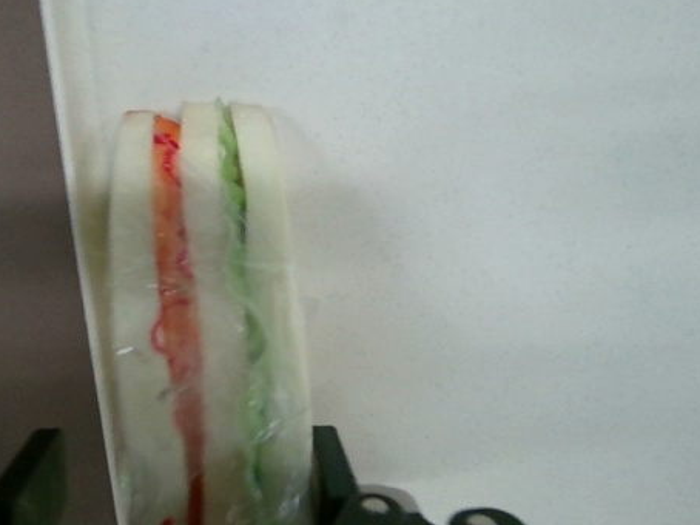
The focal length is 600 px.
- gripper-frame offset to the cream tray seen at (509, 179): 95 mm to the right; 68 mm up; 51 mm forward
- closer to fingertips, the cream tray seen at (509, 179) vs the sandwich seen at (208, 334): the sandwich
